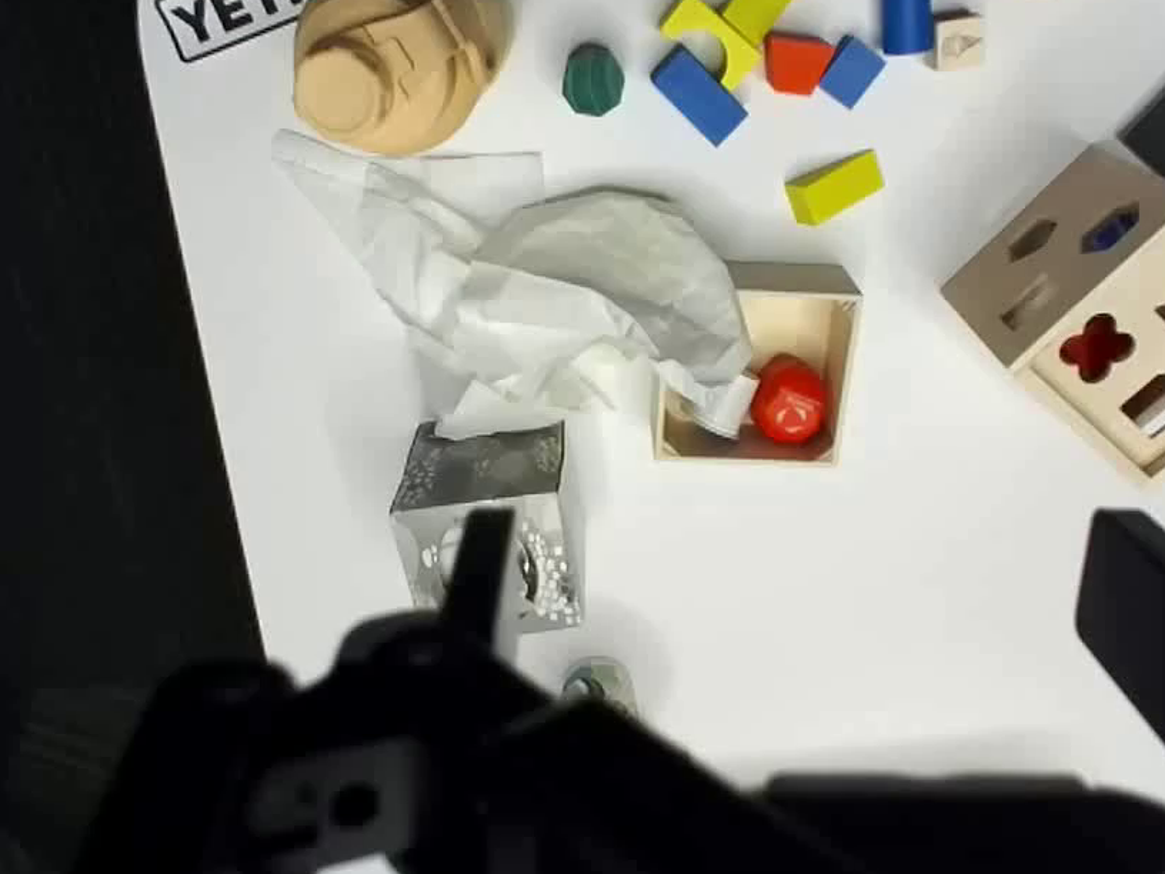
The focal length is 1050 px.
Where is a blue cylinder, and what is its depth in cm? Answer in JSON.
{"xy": [904, 0], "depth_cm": 64.0}
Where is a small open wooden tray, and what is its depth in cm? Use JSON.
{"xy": [840, 340], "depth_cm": 72.4}
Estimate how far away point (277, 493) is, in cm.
82.9
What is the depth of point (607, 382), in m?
0.750
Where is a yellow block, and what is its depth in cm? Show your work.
Position in the image: (835, 187)
Opposite edges: (791, 206), (880, 172)
Size in pixels = sqrt((880 - 791)**2 + (206 - 172)**2) = 95 px
Real size ~ 6.3 cm
Distance from the camera = focal length * real size / size in pixels = 1050 * 6.3 / 95 = 69.6 cm
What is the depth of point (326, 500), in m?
0.831
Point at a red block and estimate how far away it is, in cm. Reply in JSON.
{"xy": [797, 62], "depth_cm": 65.1}
